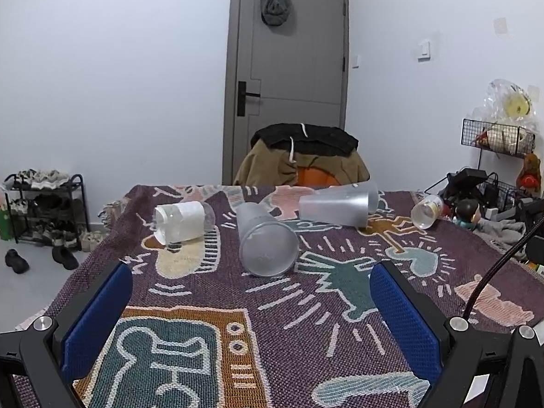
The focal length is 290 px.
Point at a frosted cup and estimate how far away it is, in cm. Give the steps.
Pixel: (266, 240)
Endpoints: (239, 241), (296, 236)
Span in pixels = √((296 - 239)² + (241 - 236)²) = 57 px
Physical span ≈ 8.4 cm
Depth = focal length · physical span / span in pixels = 290 · 8.4 / 57 = 42.7 cm
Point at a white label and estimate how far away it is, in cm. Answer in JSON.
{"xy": [186, 222], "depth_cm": 48.2}
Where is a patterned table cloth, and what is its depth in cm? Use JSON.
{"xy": [275, 325], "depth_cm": 30.5}
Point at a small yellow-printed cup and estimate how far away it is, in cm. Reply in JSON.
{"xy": [428, 212], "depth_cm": 56.5}
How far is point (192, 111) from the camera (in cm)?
185.3
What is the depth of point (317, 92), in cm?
196.4
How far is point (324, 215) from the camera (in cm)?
60.3
